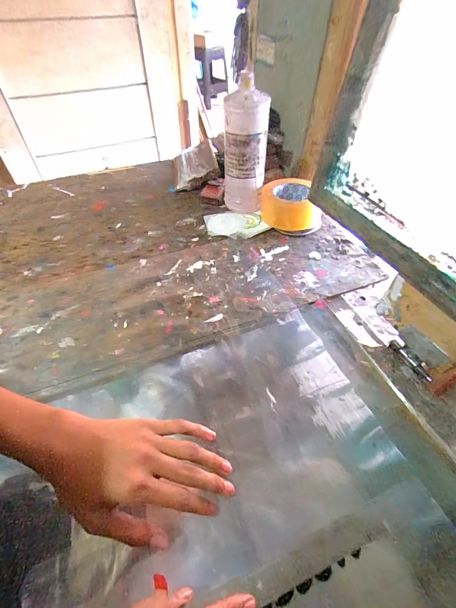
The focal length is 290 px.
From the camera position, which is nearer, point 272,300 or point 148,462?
point 148,462

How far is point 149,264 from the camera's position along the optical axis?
0.521 metres

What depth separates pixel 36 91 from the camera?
1.081 m

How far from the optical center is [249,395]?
36.8 cm

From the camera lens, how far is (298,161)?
2.186 feet

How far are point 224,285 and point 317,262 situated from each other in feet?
0.582

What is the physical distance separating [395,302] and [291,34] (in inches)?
24.58

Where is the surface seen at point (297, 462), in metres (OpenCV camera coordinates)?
(0.076, 0.174, 0.320)

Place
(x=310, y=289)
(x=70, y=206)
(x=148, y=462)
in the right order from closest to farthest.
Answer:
(x=148, y=462)
(x=310, y=289)
(x=70, y=206)

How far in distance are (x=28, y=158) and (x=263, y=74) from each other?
104.4 centimetres

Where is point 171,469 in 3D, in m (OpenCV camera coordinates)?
(-0.051, 0.151, 0.266)

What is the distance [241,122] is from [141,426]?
1.589 ft

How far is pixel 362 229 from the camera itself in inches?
16.77

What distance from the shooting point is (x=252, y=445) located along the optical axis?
332 mm

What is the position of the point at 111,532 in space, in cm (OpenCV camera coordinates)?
(-9.8, 19.3, 24.6)

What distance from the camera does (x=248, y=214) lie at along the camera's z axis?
62.8 cm

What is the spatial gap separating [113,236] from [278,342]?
0.385m

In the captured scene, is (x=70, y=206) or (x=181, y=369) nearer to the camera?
(x=181, y=369)

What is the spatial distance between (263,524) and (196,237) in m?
0.463

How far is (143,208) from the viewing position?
64.9 cm

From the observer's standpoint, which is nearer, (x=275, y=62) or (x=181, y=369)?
(x=181, y=369)

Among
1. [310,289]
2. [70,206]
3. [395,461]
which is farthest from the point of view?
[70,206]

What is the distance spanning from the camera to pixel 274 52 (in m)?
0.660
